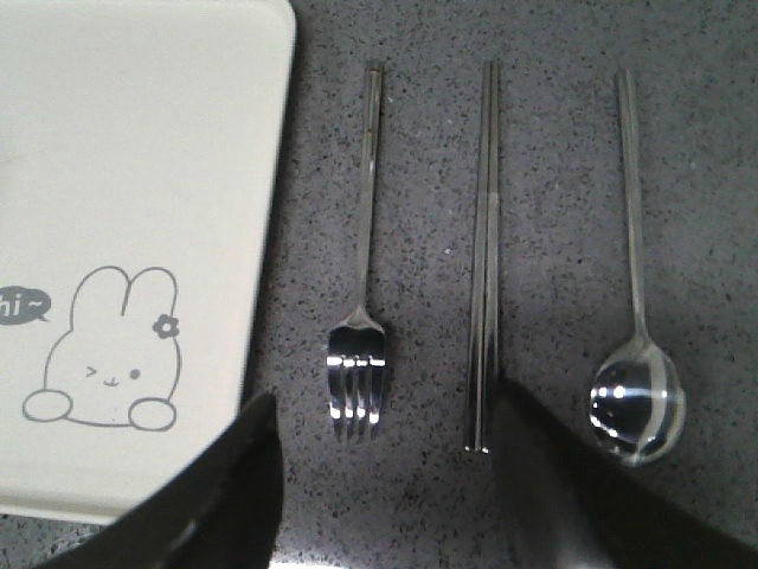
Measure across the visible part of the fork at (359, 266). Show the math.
True size ≈ 18.3 cm
Endpoints: (352, 435), (368, 66)
Size in pixels = √((368 − 352)² + (435 − 66)²) = 369 px
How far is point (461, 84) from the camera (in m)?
0.296
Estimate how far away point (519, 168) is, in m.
0.279
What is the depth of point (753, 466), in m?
0.232
